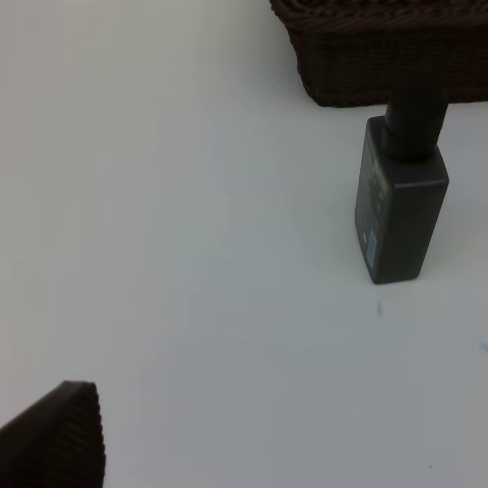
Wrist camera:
Q: How much should the end effector move right or left, up or down, and forward or back to get to the dark brown basket at x=449, y=61? Use m. Just the number. Count right and up and forward as positive.
A: (+0.119, +0.021, +0.390)
Q: Moving forward 0.1 metres along where it's aimed, does the hand stay short of the dark green pump bottle at x=401, y=208?
A: yes
Q: Camera view: the dark green pump bottle at x=401, y=208 left or right of the gripper?
A: right
